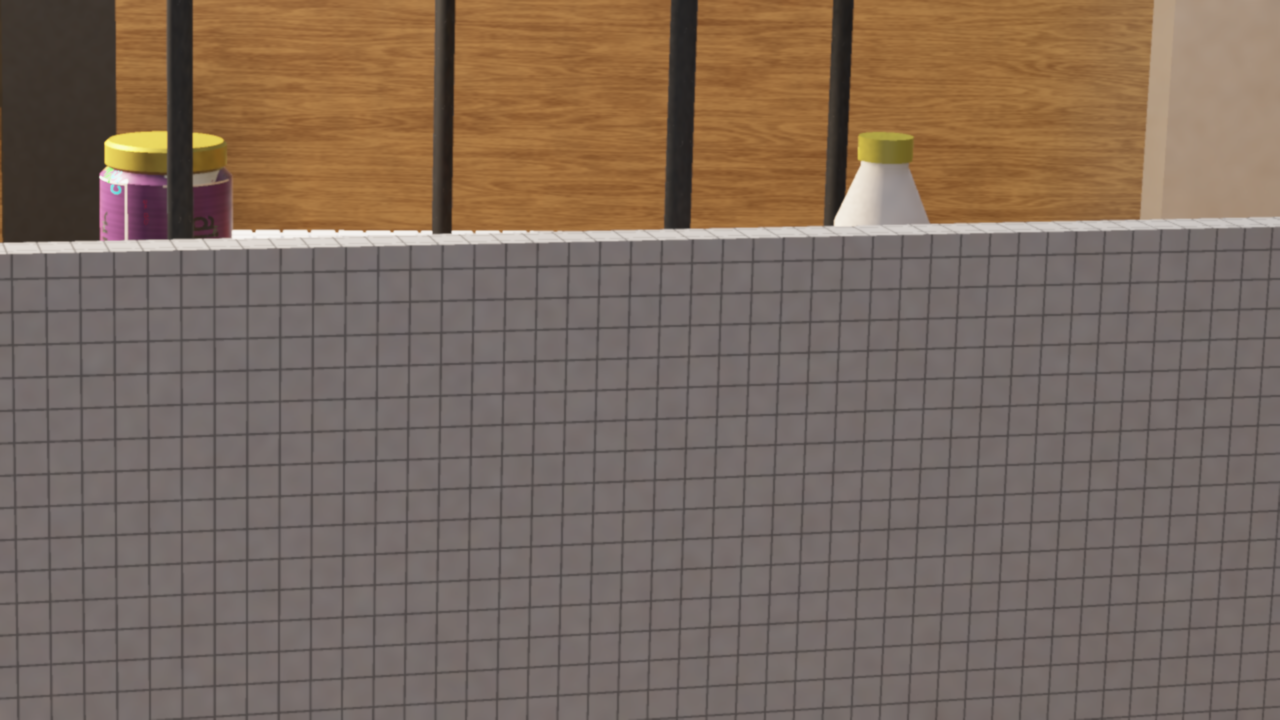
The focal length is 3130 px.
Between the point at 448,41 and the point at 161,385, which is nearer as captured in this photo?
the point at 161,385

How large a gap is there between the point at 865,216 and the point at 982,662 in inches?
20.89

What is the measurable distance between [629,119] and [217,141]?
3234mm

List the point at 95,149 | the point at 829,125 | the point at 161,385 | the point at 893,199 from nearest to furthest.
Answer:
the point at 161,385 < the point at 893,199 < the point at 829,125 < the point at 95,149

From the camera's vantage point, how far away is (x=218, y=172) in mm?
1763

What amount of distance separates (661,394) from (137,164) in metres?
0.676

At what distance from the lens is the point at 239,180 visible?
16.336 ft

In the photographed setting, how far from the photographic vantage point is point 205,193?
175.0 centimetres

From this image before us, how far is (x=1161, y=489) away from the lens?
120.5 centimetres

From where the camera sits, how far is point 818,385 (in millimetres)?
1157

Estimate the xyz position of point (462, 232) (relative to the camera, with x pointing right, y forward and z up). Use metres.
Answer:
(-0.123, 2.168, 0.088)

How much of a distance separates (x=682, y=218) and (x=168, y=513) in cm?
46.4

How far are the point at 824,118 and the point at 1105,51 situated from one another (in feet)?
1.515

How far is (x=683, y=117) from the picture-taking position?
1.497 meters

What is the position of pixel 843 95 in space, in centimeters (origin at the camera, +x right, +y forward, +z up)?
(12.6, 193.8, 16.4)

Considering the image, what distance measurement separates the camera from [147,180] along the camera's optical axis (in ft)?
5.709

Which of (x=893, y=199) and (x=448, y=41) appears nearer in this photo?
(x=893, y=199)

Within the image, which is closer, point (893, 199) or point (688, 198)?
point (688, 198)

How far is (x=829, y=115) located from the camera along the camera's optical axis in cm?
194.4

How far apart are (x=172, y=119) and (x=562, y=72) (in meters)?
3.425

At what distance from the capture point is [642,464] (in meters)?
1.145

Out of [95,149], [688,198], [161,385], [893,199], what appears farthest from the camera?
[95,149]

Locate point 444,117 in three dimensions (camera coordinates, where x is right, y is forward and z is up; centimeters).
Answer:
(-12.5, 200.1, 15.5)
